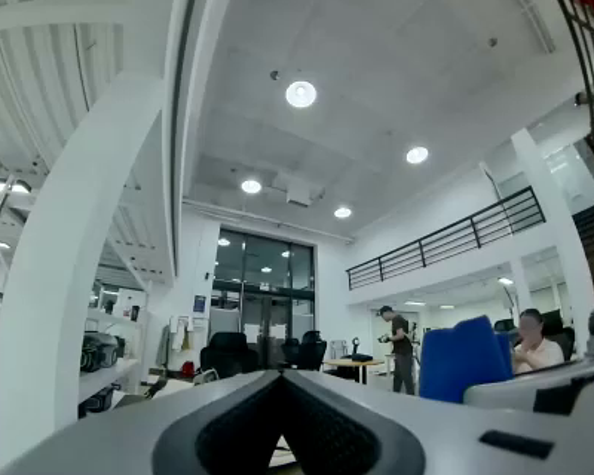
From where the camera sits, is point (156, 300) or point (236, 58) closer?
point (236, 58)

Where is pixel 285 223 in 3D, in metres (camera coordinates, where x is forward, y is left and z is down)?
(7.338, 0.362, -0.471)

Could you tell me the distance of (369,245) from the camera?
24.879ft

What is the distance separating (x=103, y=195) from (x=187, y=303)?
17.776 feet

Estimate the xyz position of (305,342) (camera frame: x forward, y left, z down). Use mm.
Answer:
(2580, -115, 1294)

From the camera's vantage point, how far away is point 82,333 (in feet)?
1.886

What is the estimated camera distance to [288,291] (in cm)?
701.9

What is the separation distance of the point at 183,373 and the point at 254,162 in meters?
5.966

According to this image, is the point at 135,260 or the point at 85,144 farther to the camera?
the point at 135,260

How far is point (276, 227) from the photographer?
7.554 m

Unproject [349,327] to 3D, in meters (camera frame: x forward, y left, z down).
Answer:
(6.998, -1.794, 2.962)

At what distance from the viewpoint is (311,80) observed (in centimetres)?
424.9

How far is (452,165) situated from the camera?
566.7cm

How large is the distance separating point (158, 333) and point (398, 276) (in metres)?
6.649

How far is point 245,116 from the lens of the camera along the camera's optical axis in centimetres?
495.4

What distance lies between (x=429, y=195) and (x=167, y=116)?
6.585 m

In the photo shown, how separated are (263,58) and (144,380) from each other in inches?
295.78

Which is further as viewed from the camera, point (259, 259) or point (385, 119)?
point (259, 259)

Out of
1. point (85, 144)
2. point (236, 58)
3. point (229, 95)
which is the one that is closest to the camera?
point (85, 144)

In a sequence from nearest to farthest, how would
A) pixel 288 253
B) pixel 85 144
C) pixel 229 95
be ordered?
1. pixel 85 144
2. pixel 229 95
3. pixel 288 253

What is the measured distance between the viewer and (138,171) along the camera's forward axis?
169.0cm

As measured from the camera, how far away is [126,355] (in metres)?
1.795

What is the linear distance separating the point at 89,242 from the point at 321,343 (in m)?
2.695
